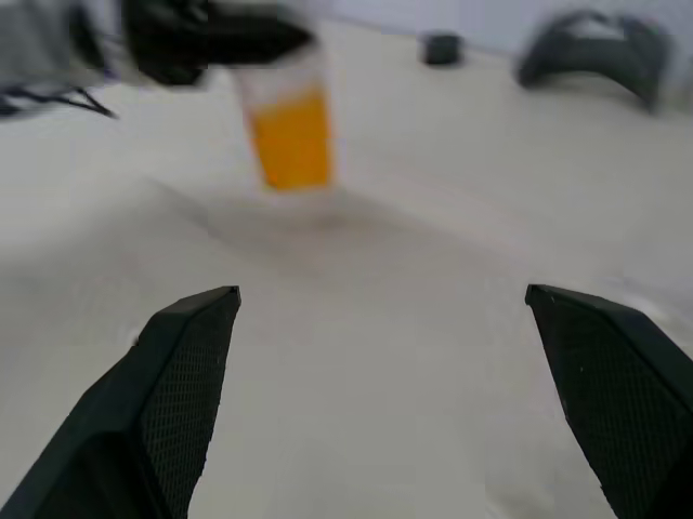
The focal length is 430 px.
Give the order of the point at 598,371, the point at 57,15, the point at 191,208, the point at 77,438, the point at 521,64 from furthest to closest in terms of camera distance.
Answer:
1. the point at 521,64
2. the point at 191,208
3. the point at 57,15
4. the point at 598,371
5. the point at 77,438

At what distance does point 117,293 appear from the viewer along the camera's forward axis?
0.968 ft

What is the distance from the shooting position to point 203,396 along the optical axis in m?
0.077

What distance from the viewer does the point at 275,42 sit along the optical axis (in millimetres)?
235

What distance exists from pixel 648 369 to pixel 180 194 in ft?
1.253

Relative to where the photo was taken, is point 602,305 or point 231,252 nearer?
point 602,305

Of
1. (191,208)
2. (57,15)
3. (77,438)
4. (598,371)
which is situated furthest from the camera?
(191,208)

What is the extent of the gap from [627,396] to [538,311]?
0.107 ft

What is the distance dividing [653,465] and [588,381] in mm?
18

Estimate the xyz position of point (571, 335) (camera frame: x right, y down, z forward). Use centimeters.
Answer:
(4.5, 1.5, 8.4)

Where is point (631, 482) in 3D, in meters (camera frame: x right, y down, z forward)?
(0.045, 0.034, 0.065)

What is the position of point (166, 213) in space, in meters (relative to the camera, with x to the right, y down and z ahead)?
(-0.151, -0.040, 0.363)

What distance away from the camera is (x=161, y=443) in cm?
6.2

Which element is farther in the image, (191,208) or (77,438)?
(191,208)

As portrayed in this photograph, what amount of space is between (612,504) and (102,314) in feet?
0.967

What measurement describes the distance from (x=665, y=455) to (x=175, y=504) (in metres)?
0.072

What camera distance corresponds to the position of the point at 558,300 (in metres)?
0.089

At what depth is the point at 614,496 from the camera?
0.069m

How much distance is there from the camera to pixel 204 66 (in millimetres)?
257

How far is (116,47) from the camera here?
24.8 cm

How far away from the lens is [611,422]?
71 millimetres

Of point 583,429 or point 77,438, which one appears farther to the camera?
point 583,429
